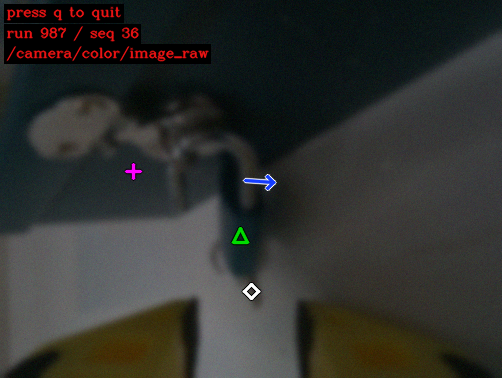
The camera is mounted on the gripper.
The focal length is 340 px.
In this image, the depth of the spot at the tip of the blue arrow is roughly 11.2 centimetres.
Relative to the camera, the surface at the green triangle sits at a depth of 9.6 centimetres.
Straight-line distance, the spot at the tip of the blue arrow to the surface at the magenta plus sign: 4.4 centimetres.
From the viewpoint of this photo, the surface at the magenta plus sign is 9.7 centimetres away.
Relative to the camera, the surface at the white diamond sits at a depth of 11.7 centimetres.
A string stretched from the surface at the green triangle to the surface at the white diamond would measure 3.1 centimetres.
